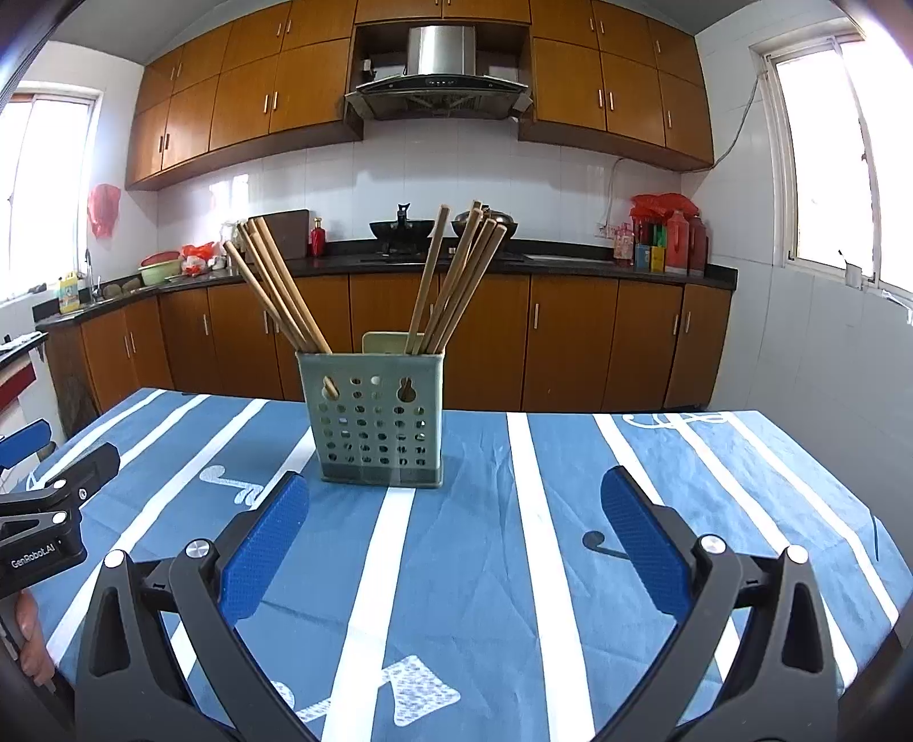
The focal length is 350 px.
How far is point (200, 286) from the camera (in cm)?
137.5
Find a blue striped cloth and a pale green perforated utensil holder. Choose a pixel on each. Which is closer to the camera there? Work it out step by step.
Blue striped cloth: at (455, 612), depth ≈ 21.2 cm
Pale green perforated utensil holder: at (378, 434), depth ≈ 32.7 cm
Depths: 21.2 < 32.7
Closer to the camera: blue striped cloth
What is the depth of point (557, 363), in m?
1.576
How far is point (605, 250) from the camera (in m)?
1.928
